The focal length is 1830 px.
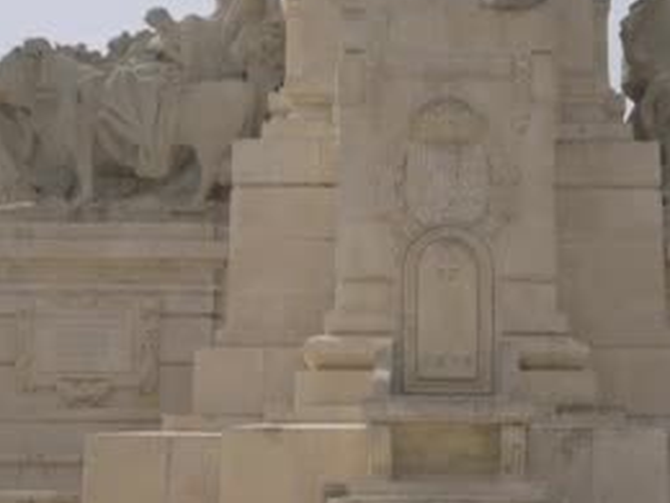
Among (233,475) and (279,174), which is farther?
(279,174)

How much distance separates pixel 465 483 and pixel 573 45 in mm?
6769

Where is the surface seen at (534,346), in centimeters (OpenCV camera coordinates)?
(178, 85, 1625)

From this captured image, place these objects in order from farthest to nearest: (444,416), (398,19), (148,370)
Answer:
(148,370), (398,19), (444,416)

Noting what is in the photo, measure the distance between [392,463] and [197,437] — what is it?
199 centimetres

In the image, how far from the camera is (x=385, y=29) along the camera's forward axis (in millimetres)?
17118

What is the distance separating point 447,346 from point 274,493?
2084mm

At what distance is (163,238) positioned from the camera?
69.5ft

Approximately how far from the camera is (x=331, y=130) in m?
18.5

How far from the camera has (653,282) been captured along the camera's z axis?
1767cm

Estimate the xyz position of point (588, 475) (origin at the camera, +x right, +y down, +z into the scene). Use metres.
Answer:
(2.08, 1.84, 14.87)

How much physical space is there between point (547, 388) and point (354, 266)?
6.86 ft

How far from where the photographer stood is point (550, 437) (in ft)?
49.0

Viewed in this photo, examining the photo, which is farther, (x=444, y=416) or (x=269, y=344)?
(x=269, y=344)

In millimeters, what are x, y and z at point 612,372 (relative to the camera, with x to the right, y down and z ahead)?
(2630, 1151, 17227)

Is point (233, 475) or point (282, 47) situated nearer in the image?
point (233, 475)

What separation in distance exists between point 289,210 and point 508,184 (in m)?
2.61

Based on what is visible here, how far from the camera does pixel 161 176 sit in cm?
2219

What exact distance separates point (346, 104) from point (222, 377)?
284 cm

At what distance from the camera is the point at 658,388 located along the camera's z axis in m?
17.1

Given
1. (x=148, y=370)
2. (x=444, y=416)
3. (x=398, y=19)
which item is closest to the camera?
(x=444, y=416)

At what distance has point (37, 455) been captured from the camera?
19.6m

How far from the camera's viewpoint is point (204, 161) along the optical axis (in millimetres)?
21969
